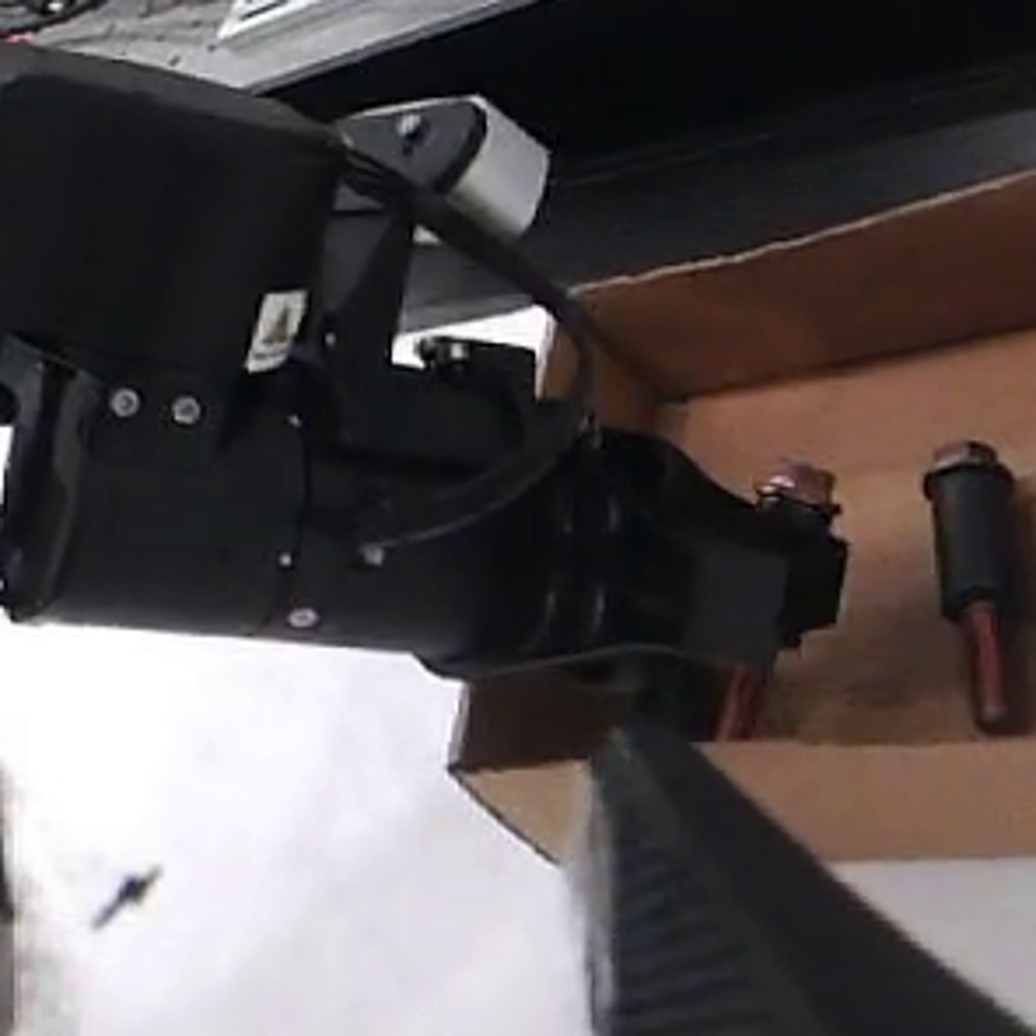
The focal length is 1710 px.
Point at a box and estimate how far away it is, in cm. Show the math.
Pixel: (1009, 313)
Opposite edges: (858, 226), (1020, 853)
Apparent span = √((1020 − 858)² + (853 − 226)²) = 648 px
Actual span ≈ 15.4 cm
Distance from the camera = focal length × actual span ÷ apparent span = 1710 × 15.4 ÷ 648 = 40.6 cm
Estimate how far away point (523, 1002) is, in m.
0.404
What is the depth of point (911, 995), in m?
0.084
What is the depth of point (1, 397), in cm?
30.9
